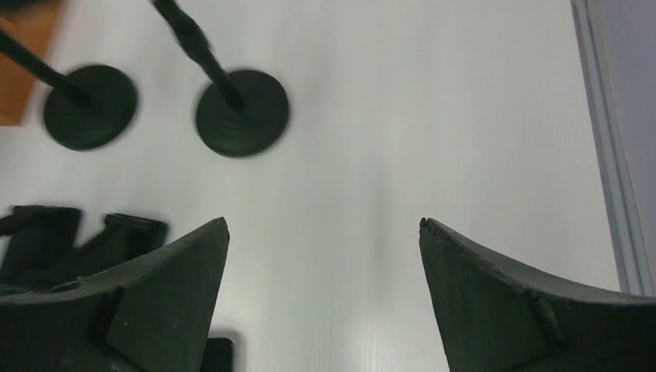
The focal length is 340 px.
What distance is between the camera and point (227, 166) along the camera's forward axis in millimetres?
374

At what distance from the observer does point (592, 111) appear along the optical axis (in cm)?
38.6

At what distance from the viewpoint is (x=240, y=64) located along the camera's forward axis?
1.355 feet

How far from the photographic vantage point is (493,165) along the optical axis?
1.198ft

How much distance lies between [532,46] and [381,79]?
193 mm

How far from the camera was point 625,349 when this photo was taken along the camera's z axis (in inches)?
2.01

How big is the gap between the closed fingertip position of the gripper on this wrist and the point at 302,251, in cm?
20.2

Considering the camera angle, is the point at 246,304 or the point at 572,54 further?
the point at 572,54

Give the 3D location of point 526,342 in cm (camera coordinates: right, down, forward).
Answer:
(4.2, 3.3, 7.0)

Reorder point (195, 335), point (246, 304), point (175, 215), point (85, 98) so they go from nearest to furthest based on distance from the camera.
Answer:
point (195, 335) < point (246, 304) < point (175, 215) < point (85, 98)

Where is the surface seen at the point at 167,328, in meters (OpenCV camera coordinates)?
(-0.044, 0.039, 0.092)

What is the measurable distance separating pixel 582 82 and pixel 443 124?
179 mm

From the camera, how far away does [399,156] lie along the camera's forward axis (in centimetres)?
37.1

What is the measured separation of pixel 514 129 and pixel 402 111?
0.128m

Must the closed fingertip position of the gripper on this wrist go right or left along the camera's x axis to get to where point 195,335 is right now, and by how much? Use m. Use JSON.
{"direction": "left", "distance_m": 0.042}

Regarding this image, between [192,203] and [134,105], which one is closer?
[192,203]

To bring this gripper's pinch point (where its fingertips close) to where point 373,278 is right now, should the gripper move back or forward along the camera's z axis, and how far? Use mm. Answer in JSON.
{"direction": "forward", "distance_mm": 185}

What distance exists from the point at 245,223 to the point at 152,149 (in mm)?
145

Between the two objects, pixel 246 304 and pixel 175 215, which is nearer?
pixel 246 304

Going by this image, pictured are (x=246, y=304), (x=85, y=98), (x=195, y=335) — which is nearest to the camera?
(x=195, y=335)

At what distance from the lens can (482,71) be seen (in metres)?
0.399

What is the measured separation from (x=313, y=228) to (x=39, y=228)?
10.90 inches

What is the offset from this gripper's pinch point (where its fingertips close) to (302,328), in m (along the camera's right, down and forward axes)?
(-0.022, 0.120, 0.173)

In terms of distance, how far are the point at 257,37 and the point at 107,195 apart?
0.850ft

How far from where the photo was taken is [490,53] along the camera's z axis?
1.334 ft

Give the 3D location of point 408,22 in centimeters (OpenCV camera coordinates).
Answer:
(10.5, -20.9, 42.3)

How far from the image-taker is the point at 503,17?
422 mm
